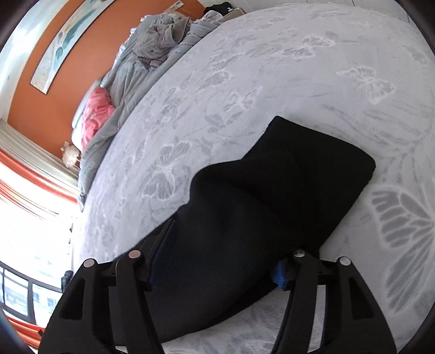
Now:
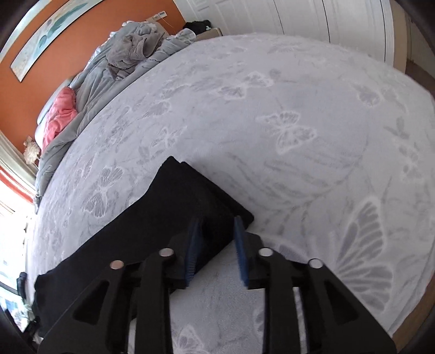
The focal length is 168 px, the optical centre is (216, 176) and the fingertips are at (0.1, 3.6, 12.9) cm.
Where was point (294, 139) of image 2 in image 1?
[380, 90]
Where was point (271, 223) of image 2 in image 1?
[390, 171]
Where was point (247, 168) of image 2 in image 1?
[349, 117]
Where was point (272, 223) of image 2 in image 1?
[391, 171]
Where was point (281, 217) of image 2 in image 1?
[397, 165]
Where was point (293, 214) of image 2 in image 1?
[404, 161]
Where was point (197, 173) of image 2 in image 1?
[304, 127]
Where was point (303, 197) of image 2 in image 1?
[407, 143]
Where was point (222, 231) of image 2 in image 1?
[350, 184]
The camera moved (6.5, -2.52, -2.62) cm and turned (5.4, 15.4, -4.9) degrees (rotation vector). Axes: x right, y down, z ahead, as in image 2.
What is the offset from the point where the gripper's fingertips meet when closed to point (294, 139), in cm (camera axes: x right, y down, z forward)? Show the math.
Same point in image 1: (380, 90)
Lens distortion: too large to triangulate
Depth ~ 17.4 cm
Right of the camera ~ 8.9 cm
Down from the camera ~ -4.3 cm
From the fingertips = (right, down, depth) - fingertips = (8.9, -4.3, 17.4) - (0.1, 3.6, 12.9) = (8.8, -7.9, 4.5) cm
Between the fingers? no
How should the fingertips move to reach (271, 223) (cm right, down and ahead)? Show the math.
Same point in image 1: (390, 171)
Lens distortion: too large to triangulate
Depth ~ 13.8 cm
Right of the camera ~ 4.9 cm
Down from the camera ~ 4.2 cm
From the fingertips = (right, down, depth) - fingertips = (4.9, 4.2, 13.8) - (0.1, 3.6, 12.9) = (4.8, 0.6, 0.9) cm
Between the fingers? maybe
